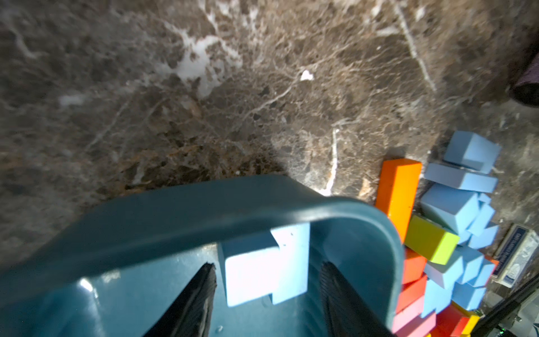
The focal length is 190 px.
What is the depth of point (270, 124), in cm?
11.7
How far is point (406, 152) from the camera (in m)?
0.169
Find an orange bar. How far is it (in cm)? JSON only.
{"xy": [401, 171], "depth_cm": 15.2}
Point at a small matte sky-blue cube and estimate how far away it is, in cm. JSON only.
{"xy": [450, 206], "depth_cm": 17.6}
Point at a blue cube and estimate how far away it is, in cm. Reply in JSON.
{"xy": [472, 151], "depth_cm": 18.0}
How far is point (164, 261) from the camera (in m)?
0.111
